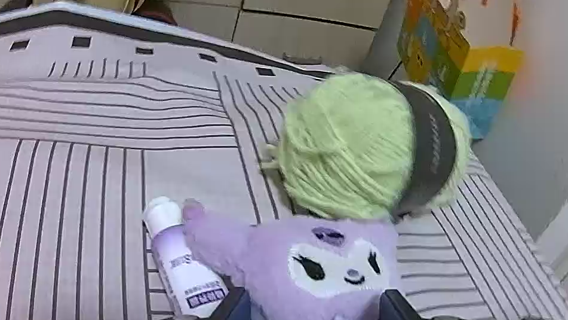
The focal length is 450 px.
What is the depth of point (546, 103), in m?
0.60
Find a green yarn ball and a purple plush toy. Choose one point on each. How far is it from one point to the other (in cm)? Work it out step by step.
Green yarn ball: pixel (344, 151), depth ~ 19.8 cm
Purple plush toy: pixel (314, 278), depth ~ 16.6 cm
Gap in the image plane ~ 5.3 cm
Depth gap = 19.8 - 16.6 = 3.2 cm
Straight-line distance = sqrt(gap in the image plane**2 + depth gap**2) = sqrt(5.3**2 + 3.2**2) = 6.2 cm
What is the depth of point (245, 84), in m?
0.34
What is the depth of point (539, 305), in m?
0.25
